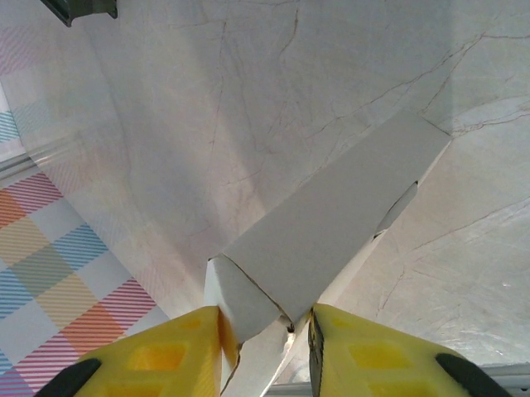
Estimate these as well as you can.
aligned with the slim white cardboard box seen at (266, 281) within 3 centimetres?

yes

